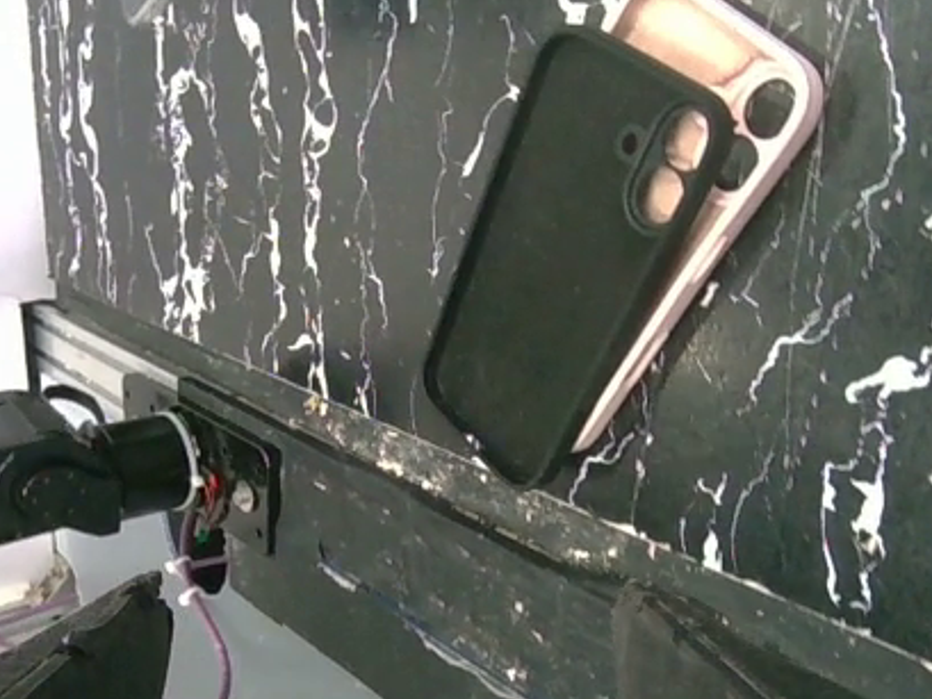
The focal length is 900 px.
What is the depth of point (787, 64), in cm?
24.0
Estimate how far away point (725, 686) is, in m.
0.097
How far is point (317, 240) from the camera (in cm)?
44.1
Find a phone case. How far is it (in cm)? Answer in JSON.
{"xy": [616, 144], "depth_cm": 28.1}
